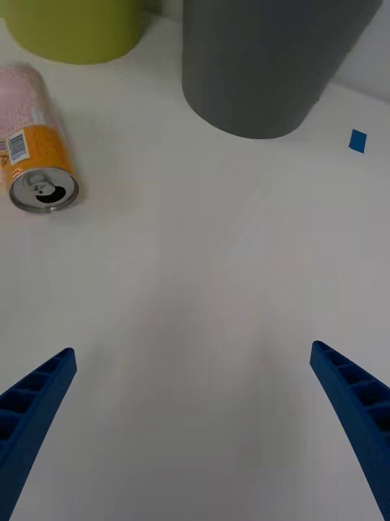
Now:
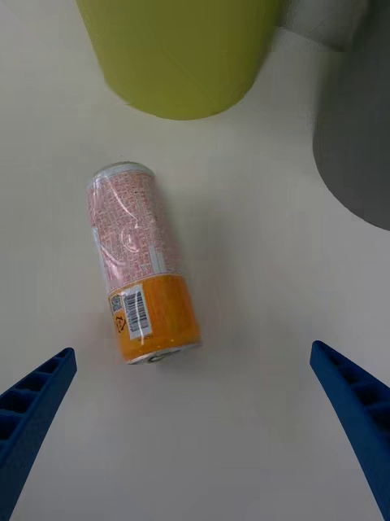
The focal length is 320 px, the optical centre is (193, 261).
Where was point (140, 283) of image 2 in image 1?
[21, 129]
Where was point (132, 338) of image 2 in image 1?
[12, 164]
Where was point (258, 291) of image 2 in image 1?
[135, 170]
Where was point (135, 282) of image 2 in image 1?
[18, 129]
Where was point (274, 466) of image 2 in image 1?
[146, 285]
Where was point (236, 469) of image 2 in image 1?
[112, 288]
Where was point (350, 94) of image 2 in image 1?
[185, 20]
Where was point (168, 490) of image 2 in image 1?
[51, 306]
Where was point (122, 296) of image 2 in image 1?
[7, 141]
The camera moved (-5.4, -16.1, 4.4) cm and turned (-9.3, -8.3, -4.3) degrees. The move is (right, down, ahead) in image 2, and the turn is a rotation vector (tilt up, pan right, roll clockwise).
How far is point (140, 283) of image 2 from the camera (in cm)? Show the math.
Same point in image 1: (21, 129)
Lens distortion: small
With the camera's turn undone = (21, 129) rotated by (9.3, 8.3, 4.3) degrees = (77, 63)
Shift in y = 63 - 283 = -220 px
Pixels from centre = 63 - 261 = -198 px
Depth = (focal length * move down - pixels from centre * move ahead) / shift = (320 * (-16.1) - (-198) * 4.4) / (-220) = (-5152 - (-871.2)) / (-220) = -4280.8 / (-220) = 19.5 cm
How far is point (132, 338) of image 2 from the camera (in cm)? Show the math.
Same point in image 1: (12, 164)
Lens distortion: small
With the camera's turn undone = (12, 164) rotated by (9.3, 8.3, 4.3) degrees = (69, 101)
Shift in y = 101 - 338 = -237 px
Pixels from centre = 101 - 261 = -160 px
Depth = (focal length * move down - pixels from centre * move ahead) / shift = (320 * (-16.1) - (-160) * 4.4) / (-237) = (-5152 - (-704)) / (-237) = -4448 / (-237) = 18.8 cm
